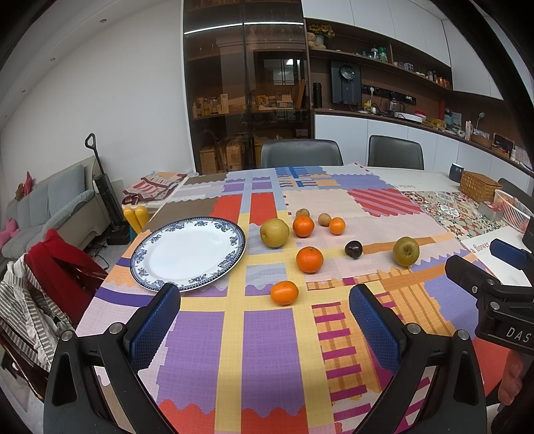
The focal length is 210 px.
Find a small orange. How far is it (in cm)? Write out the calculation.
Position in the image: (284, 292)
Opposite edges: (271, 299), (297, 287)
Size in pixels = √((297 - 271)² + (299 - 287)²) = 29 px
Actual size ≈ 3.5 cm
Distance from the camera = focal length × actual size / size in pixels = 210 × 3.5 / 29 = 25.3 cm
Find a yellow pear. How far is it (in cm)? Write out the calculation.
Position in the image: (274, 233)
Opposite edges: (260, 237), (290, 229)
Size in pixels = √((290 - 260)² + (237 - 229)²) = 31 px
Actual size ≈ 5.0 cm
Distance from the camera = focal length × actual size / size in pixels = 210 × 5.0 / 31 = 33.9 cm
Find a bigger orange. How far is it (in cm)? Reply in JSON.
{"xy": [309, 259], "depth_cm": 28.0}
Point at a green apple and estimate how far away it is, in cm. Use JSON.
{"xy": [406, 251], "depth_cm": 26.5}
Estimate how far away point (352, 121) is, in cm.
113.4
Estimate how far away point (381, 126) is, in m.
1.139
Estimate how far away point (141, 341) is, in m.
0.061
